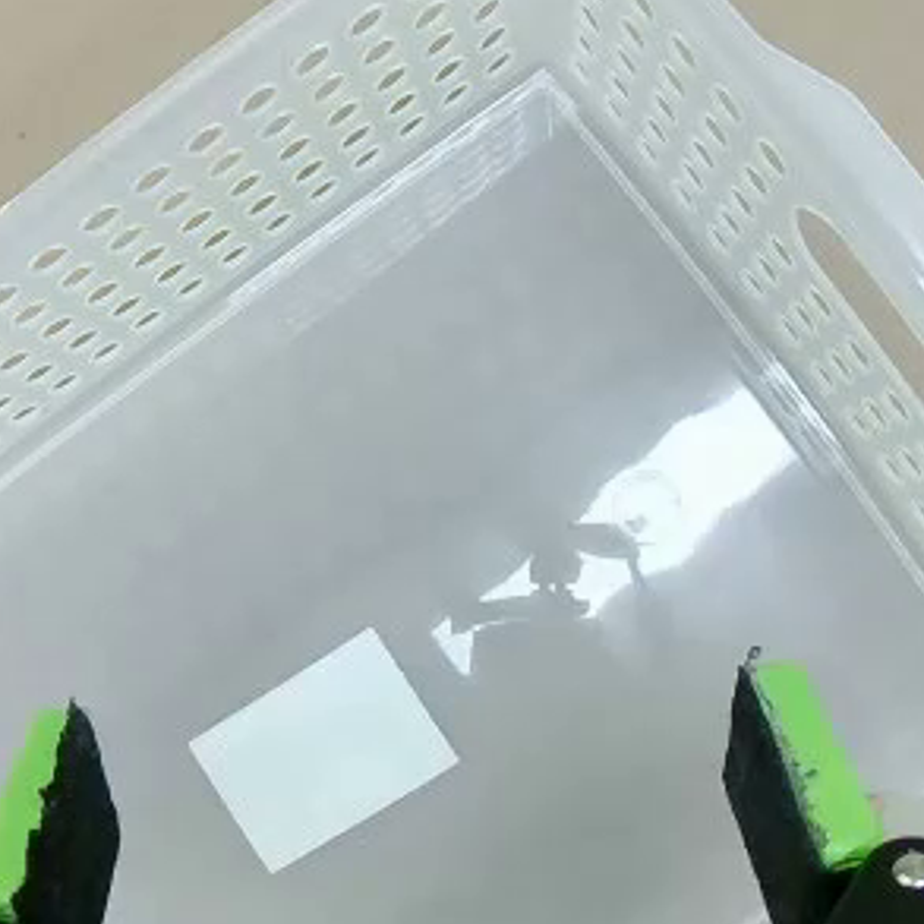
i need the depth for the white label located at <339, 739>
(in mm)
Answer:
The depth is 238 millimeters.
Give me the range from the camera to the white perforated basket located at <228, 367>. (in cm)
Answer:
Approximately 25.3 centimeters.
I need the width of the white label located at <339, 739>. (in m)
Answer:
The white label located at <339, 739>: about 0.034 meters.
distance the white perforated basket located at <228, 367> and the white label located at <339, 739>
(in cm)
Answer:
I get 8.5 centimeters.
